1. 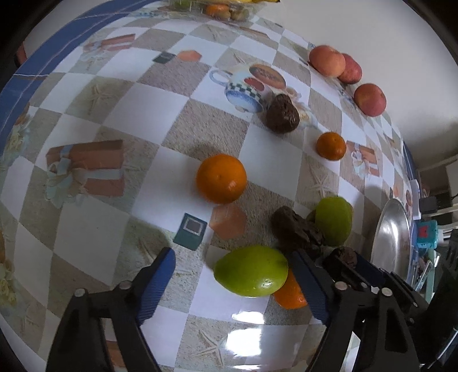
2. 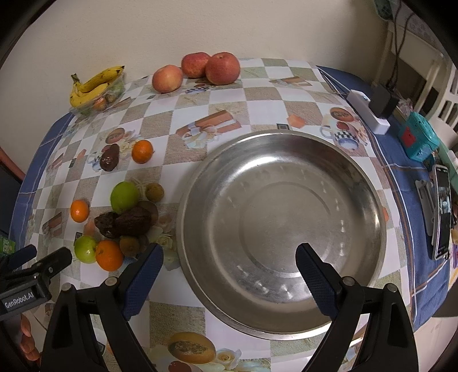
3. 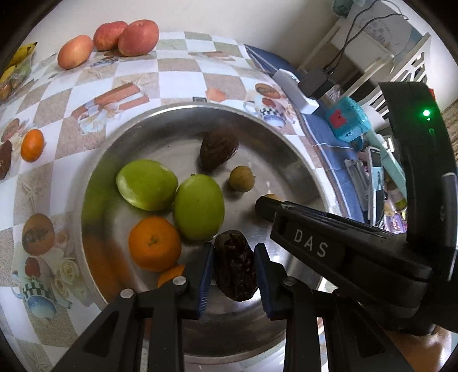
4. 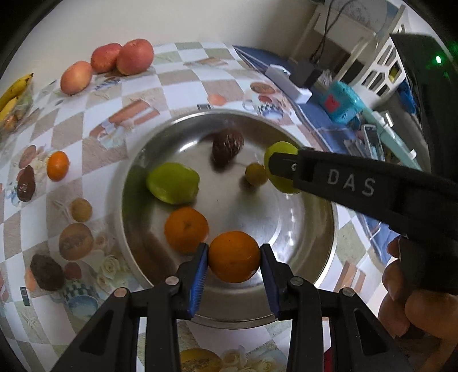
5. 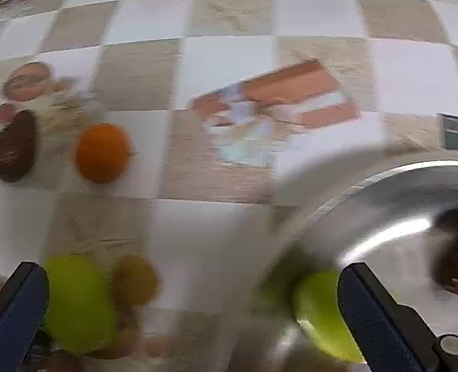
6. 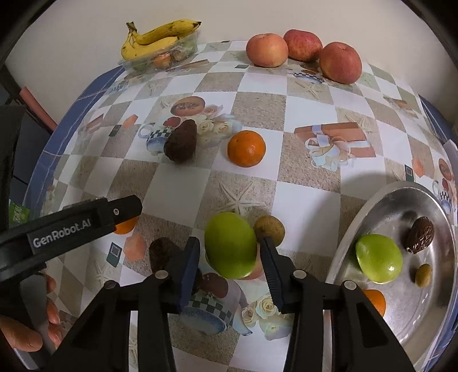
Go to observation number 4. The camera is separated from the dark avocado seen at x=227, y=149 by 18.7 centimetres.
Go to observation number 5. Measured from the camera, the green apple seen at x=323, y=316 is 15.3 centimetres away.
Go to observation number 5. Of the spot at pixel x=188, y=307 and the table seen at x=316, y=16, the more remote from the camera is the table seen at x=316, y=16.
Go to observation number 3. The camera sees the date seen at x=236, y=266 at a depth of 11.0 centimetres.
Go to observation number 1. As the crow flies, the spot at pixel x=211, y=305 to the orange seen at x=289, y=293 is 6.3 centimetres.
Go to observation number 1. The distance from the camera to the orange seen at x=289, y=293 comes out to 11.9 centimetres.
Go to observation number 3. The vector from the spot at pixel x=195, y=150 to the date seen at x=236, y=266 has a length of 12.2 centimetres.
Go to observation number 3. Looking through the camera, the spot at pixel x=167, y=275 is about 10.7 centimetres away.
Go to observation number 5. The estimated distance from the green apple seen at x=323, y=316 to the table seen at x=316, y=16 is 21.1 centimetres.
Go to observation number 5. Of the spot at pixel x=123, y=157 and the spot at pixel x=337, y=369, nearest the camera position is the spot at pixel x=337, y=369.
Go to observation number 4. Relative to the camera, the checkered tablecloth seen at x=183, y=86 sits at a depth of 23.3 centimetres.
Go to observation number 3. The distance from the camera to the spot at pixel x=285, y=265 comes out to 16.8 centimetres.
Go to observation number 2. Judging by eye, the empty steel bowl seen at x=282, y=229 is 18.8 centimetres from the camera.
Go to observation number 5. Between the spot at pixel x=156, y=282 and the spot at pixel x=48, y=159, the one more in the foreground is the spot at pixel x=156, y=282.
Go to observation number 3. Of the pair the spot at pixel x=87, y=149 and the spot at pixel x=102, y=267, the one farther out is the spot at pixel x=87, y=149.
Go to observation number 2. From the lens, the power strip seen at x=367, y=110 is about 24.0 centimetres away.
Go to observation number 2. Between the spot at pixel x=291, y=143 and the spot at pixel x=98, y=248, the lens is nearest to the spot at pixel x=98, y=248.
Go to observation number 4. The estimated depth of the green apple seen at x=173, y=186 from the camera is 14.9 centimetres.
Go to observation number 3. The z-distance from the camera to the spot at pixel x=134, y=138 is 13.0 centimetres.
